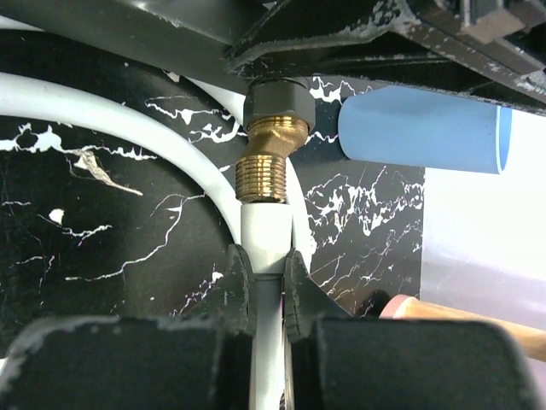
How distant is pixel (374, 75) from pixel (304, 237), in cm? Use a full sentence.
The estimated distance from pixel (374, 75) to pixel (304, 237) is 15.7 centimeters.
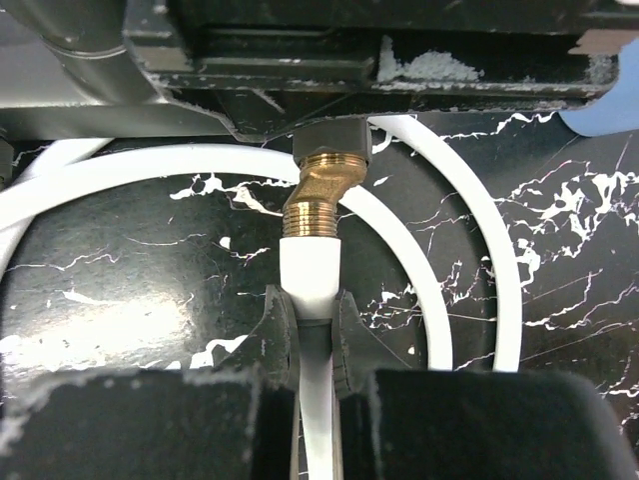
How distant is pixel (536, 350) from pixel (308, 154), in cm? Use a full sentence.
The estimated distance from pixel (536, 350) to pixel (308, 154) is 21.6 centimeters.
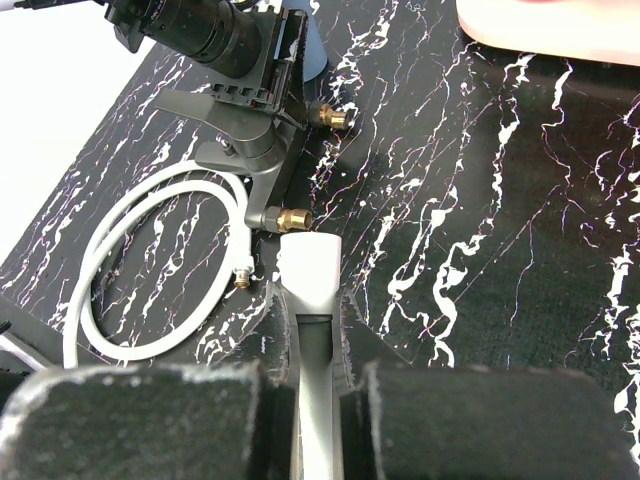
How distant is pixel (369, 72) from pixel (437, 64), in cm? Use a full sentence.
The estimated distance from pixel (369, 72) to pixel (437, 64) is 8.6 centimeters.
